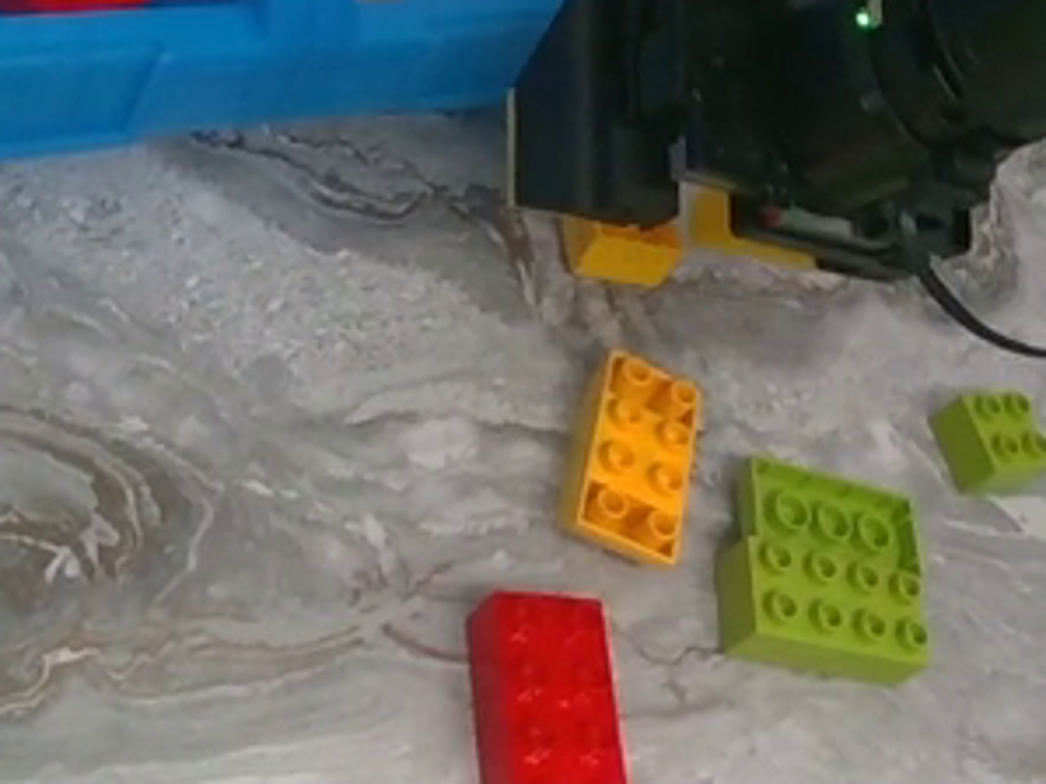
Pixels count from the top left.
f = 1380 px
Sweeping your eyes across this photo in one direction, from which side, left or right, should you start so that the red block at 550,719 is seen before the small green brick at 991,439?
left
Panning a tight window horizontally from the red block at 550,719 toward the small green brick at 991,439: is that a pan to the right or left?
right
